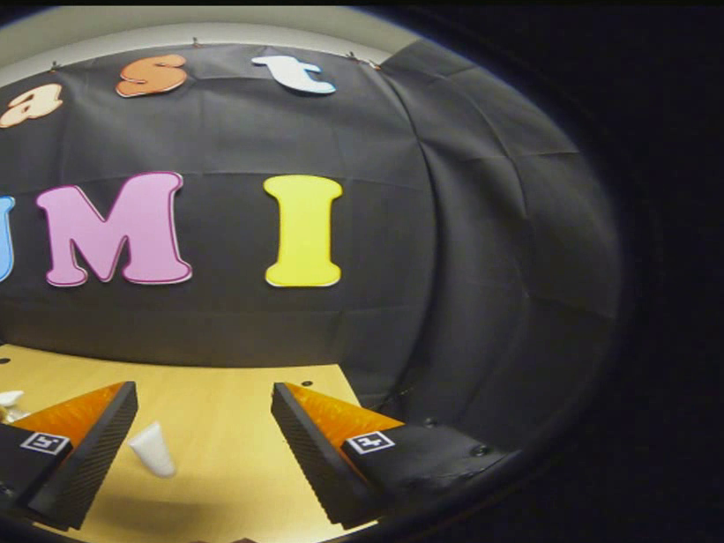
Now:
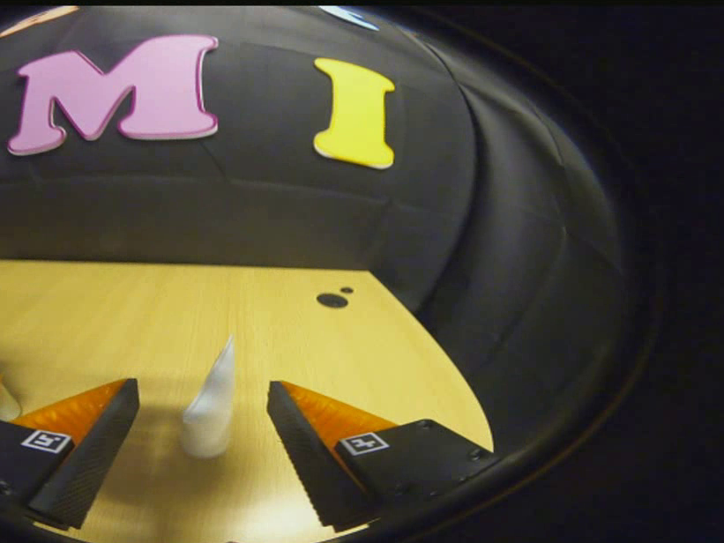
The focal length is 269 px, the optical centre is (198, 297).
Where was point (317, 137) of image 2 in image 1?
[269, 271]
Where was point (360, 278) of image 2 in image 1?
[325, 371]
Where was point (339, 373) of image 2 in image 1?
[265, 451]
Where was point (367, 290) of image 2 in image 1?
[327, 383]
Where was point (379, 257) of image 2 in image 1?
[344, 352]
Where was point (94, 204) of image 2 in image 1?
[113, 326]
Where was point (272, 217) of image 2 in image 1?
[243, 335]
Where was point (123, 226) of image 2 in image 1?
[136, 343]
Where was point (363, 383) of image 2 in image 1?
[282, 458]
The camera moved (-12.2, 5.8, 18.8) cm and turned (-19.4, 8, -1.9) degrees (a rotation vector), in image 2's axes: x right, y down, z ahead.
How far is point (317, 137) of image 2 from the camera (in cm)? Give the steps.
Match in image 1: (269, 271)
Lens distortion: too large to triangulate
Depth by eye ≈ 34.5 cm
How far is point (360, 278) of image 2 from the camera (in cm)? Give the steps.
Match in image 1: (325, 371)
Lens distortion: too large to triangulate
Depth by eye ≈ 51.8 cm
